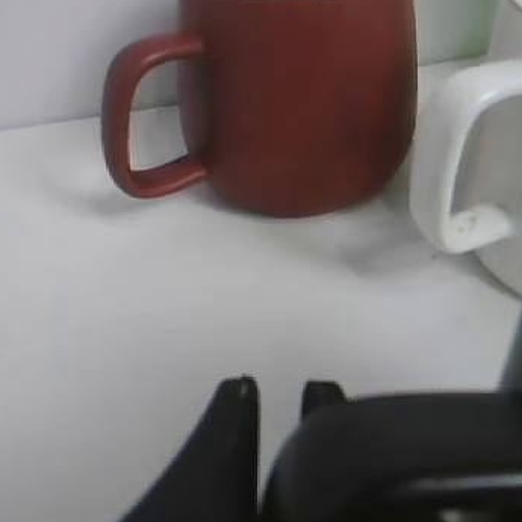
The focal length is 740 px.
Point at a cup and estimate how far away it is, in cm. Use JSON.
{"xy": [297, 85], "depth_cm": 23.5}
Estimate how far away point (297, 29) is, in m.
0.226
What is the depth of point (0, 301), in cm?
23.9
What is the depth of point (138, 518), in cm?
7.8
